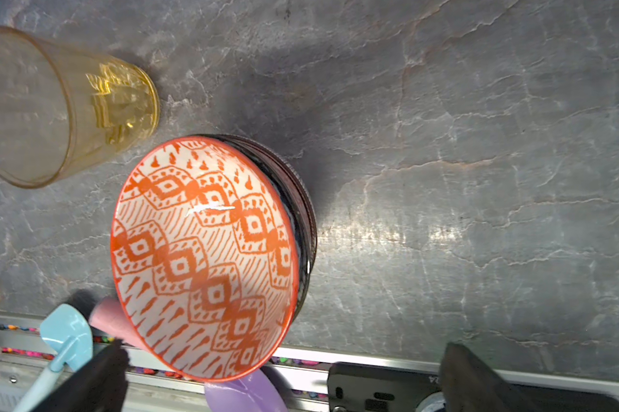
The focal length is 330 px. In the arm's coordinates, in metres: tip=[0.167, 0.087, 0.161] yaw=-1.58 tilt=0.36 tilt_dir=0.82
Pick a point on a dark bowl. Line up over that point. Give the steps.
Dark bowl: pixel (299, 207)
Where the gripper would land: (337, 203)
Error right in the picture: about -0.012 m
Error up in the picture: about 0.019 m
Picture right, in the arm's axes = (cos(yaw), sin(yaw)) = (cos(-1.58), sin(-1.58)) = (-0.009, -1.000)
Picture up, in the arm's axes = (-sin(yaw), cos(yaw)) = (1.000, -0.009)
Move = error right * picture right + error up * picture up = -0.012 * (-0.009, -1.000) + 0.019 * (1.000, -0.009) = (0.019, 0.012) m
Target = tip + move = (0.167, 0.087) + (0.019, 0.012) = (0.186, 0.099) m
Length of the move = sqrt(0.019^2 + 0.012^2) = 0.022 m
Lined up already (within 0.02 m)? 0.022 >= 0.02, so no
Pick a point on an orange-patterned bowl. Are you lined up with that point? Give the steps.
Orange-patterned bowl: pixel (206, 258)
Where the gripper would land: (337, 203)
Error right in the picture: about -0.080 m
Error up in the picture: about -0.028 m
Picture right, in the arm's axes = (cos(yaw), sin(yaw)) = (cos(-1.58), sin(-1.58)) = (-0.009, -1.000)
Picture up, in the arm's axes = (-sin(yaw), cos(yaw)) = (1.000, -0.009)
Move = error right * picture right + error up * picture up = -0.080 * (-0.009, -1.000) + (-0.028) * (1.000, -0.009) = (-0.027, 0.080) m
Target = tip + move = (0.167, 0.087) + (-0.027, 0.080) = (0.140, 0.167) m
Length of the move = sqrt((-0.027)^2 + 0.080^2) = 0.084 m
Lined up (within 0.02 m)? 0.084 >= 0.02, so no
